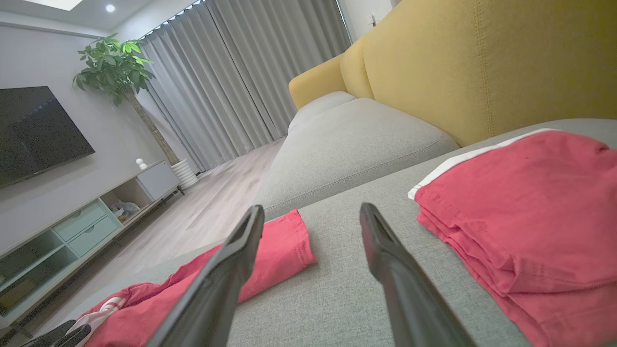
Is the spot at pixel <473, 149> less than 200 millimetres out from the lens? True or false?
False

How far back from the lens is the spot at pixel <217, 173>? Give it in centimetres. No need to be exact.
327 centimetres

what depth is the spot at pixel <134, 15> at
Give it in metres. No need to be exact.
3.04 metres

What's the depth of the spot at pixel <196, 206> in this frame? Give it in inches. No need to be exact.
87 inches

